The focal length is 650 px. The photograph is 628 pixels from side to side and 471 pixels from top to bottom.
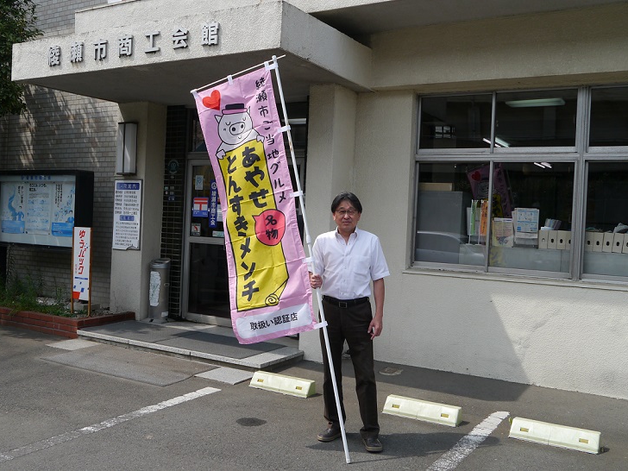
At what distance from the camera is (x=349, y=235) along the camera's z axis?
528 cm

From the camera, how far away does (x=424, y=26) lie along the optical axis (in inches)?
294

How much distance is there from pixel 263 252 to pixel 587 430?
3.17m

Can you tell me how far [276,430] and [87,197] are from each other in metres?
5.73

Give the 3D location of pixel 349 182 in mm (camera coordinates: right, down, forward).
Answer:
(441, -654, 7993)

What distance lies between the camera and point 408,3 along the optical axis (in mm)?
6814

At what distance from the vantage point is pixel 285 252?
519cm

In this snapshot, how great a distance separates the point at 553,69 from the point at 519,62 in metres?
0.36

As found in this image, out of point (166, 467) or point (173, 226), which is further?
point (173, 226)

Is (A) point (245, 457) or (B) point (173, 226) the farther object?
(B) point (173, 226)

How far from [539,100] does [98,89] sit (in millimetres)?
5588

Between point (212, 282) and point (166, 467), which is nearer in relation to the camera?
point (166, 467)

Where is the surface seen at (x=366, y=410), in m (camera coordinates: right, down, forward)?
(0.41, 1.37, 5.10)

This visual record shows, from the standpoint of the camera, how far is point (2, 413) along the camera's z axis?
5.78 m

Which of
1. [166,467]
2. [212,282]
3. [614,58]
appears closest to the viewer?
[166,467]

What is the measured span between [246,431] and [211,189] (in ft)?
15.3

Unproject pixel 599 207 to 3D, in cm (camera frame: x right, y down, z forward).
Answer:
(303, -30, 688)

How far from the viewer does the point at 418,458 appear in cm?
495

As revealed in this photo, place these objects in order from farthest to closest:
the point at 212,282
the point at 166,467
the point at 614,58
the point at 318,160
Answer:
the point at 212,282
the point at 318,160
the point at 614,58
the point at 166,467

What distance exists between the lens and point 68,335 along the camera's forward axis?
8673mm

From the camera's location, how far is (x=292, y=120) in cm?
882

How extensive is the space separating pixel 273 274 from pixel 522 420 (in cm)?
247

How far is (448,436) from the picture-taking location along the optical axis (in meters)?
5.45
